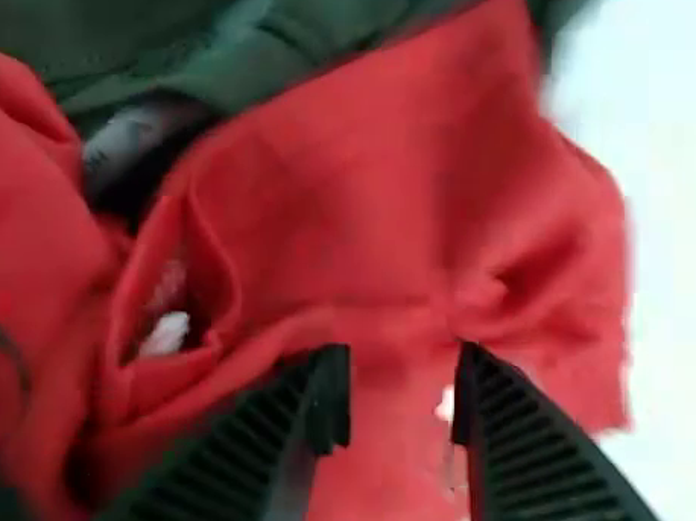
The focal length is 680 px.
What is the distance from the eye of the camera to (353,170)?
129 mm

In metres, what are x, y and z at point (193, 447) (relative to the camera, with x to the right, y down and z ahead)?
(-0.022, 0.027, 0.100)

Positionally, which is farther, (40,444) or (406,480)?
(406,480)

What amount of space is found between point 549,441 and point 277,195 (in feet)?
0.216

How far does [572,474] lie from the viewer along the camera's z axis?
0.305ft

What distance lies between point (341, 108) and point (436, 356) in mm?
52

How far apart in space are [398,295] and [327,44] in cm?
5.2

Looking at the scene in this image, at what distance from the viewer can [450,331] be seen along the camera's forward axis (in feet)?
0.452

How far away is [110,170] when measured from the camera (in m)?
0.138

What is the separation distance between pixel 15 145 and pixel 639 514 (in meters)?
0.110

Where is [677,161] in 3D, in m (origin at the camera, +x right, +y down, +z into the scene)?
(0.077, -0.023, 0.158)

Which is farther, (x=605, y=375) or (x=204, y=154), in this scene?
(x=605, y=375)

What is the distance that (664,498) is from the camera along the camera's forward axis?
175mm

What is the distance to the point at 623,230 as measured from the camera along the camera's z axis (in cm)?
14.6

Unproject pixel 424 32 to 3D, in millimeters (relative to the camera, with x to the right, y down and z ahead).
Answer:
(15, -44, 131)

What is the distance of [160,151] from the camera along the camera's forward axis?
13.9cm

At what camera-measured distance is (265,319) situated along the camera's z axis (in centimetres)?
13.0

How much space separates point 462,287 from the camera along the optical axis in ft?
0.439

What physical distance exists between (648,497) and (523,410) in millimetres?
90

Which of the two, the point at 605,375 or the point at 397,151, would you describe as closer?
the point at 397,151

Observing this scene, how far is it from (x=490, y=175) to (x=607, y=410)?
0.067m
